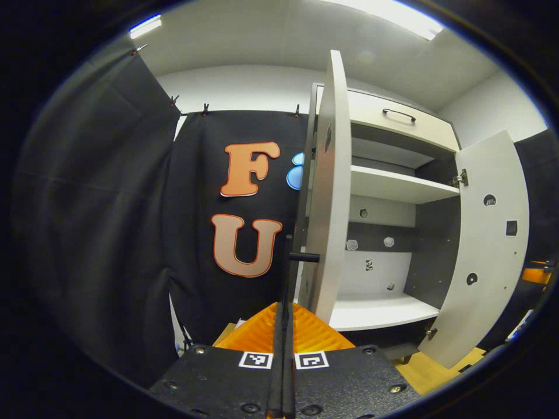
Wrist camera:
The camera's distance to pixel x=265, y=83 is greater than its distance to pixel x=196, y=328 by 5.3 inches.
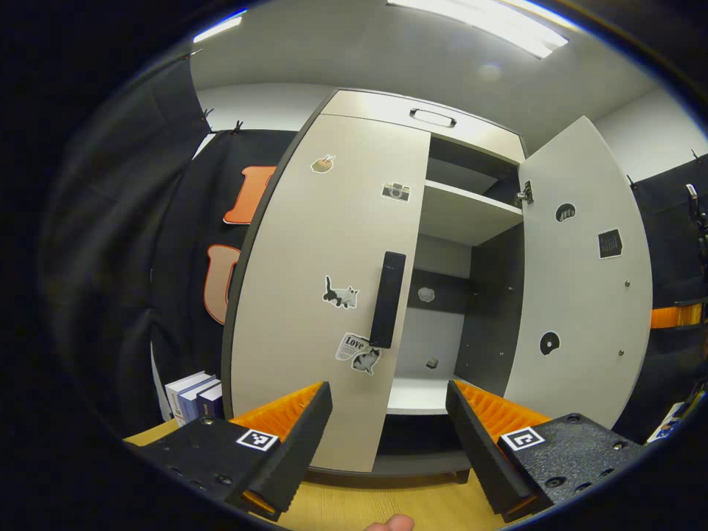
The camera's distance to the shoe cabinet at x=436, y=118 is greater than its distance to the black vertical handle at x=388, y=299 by 5.1 inches.
